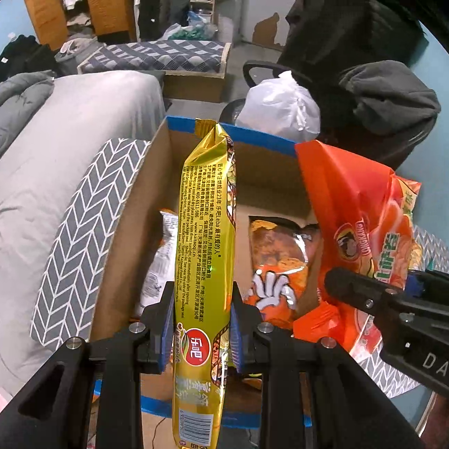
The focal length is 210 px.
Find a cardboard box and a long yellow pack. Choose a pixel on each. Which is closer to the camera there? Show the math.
Cardboard box: pixel (270, 186), depth ≈ 29.4 cm
Long yellow pack: pixel (204, 259), depth ≈ 9.7 cm
Depths: 9.7 < 29.4
Closer: long yellow pack
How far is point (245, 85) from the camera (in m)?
1.425
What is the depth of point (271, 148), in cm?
22.6
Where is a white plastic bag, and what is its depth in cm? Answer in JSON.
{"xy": [282, 108], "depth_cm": 46.4}
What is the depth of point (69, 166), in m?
0.627
